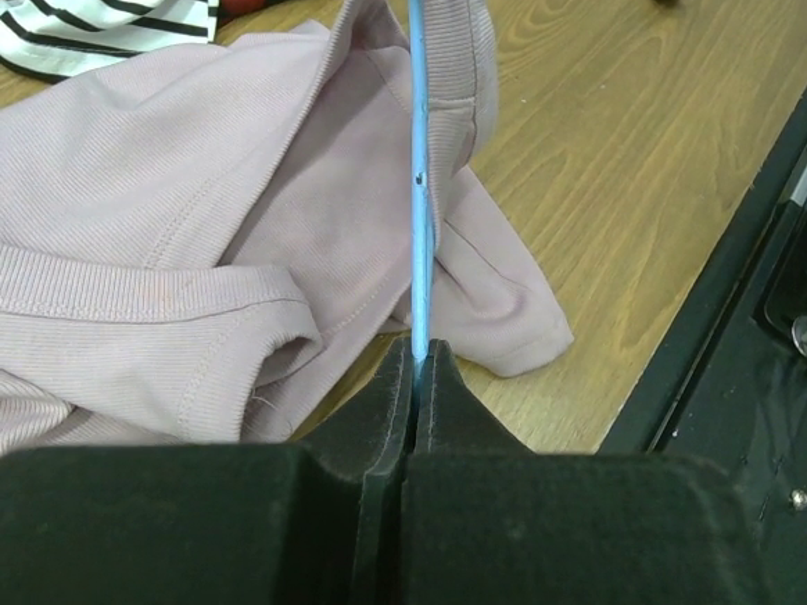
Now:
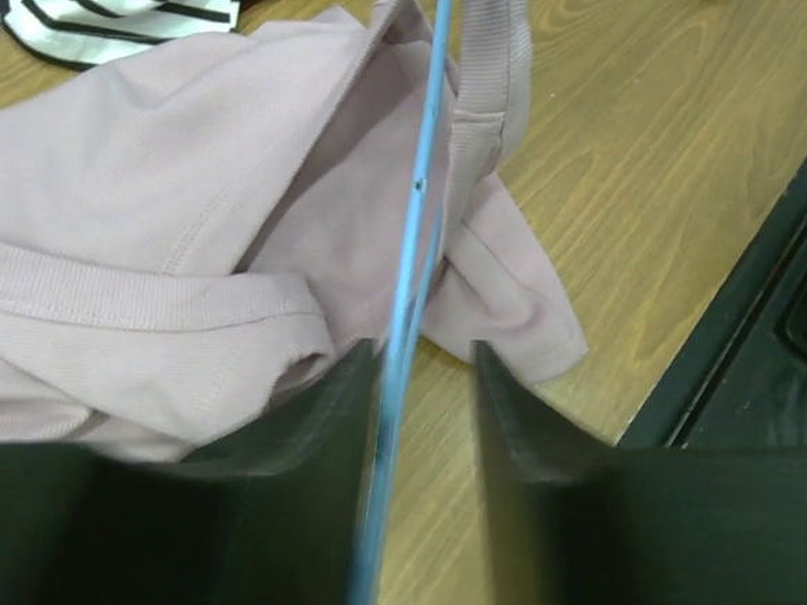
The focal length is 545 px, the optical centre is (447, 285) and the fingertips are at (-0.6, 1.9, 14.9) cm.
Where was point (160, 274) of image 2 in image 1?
[141, 268]
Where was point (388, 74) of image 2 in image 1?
[362, 75]
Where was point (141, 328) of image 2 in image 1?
[122, 320]
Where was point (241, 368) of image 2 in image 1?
[226, 354]
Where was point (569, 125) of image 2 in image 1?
[541, 127]
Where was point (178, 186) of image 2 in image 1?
[158, 183]
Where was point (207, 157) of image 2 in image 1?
[187, 154]
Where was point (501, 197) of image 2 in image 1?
[479, 194]
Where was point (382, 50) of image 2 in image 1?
[356, 55]
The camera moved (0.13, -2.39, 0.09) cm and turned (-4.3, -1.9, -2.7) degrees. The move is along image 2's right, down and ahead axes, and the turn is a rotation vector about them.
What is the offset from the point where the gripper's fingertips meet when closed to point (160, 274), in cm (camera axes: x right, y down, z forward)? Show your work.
In image 1: (141, 268)
Lens distortion: small
With the camera's turn undone = (141, 268) rotated by (4.3, 1.9, 2.7) degrees = (165, 214)
Disparity in y = 214 − 274 = -60 px
Pixels from centre = 214 − 285 = -71 px
Depth = (focal length × move down − pixels from centre × move ahead) ÷ disparity = (545 × (-2.39) − (-71) × 0.09) ÷ (-60) = (-1302.55 − (-6.39)) ÷ (-60) = -1296.16 ÷ (-60) = 21.6 cm
Right of the camera = (x − centre x) × depth ÷ focal length = (160 − 447) × 21.6 ÷ 545 = -11.4 cm
Down from the camera = (y − centre y) × depth ÷ focal length = (274 − 285) × 21.6 ÷ 545 = -0.4 cm
Offset = (right, down, depth) − fingertips = (-11.4, -0.4, 21.6) − (-0.6, 1.9, 14.9) = (-10.8, -2.3, 6.7) cm
Is that point where the fingertips would close? no
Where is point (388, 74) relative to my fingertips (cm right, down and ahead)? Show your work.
In image 1: (362, 75)
Lens distortion: small
With the camera's turn undone = (362, 75) rotated by (4.3, 1.9, 2.7) degrees = (389, 24)
Disparity in y = 24 − 74 = -50 px
Pixels from centre = 24 − 285 = -261 px
Depth = (focal length × move down − pixels from centre × move ahead) ÷ disparity = (545 × (-2.39) − (-261) × 0.09) ÷ (-50) = (-1302.55 − (-23.49)) ÷ (-50) = -1279.06 ÷ (-50) = 25.6 cm
Right of the camera = (x − centre x) × depth ÷ focal length = (388 − 447) × 25.6 ÷ 545 = -2.8 cm
Down from the camera = (y − centre y) × depth ÷ focal length = (74 − 285) × 25.6 ÷ 545 = -9.9 cm
Offset = (right, down, depth) − fingertips = (-2.8, -9.9, 25.6) − (-0.6, 1.9, 14.9) = (-2.2, -11.8, 10.7) cm
Is that point where the fingertips would close? no
